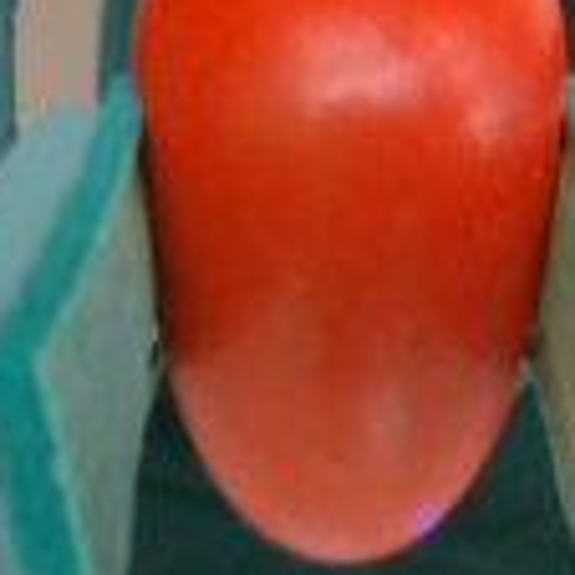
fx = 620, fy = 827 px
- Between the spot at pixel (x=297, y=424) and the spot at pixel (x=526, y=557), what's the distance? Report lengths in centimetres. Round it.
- ~26 centimetres
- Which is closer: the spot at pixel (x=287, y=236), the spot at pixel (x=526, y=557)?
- The spot at pixel (x=287, y=236) is closest.
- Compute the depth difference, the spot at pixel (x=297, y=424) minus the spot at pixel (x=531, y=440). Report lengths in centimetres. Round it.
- Close to -20 centimetres.
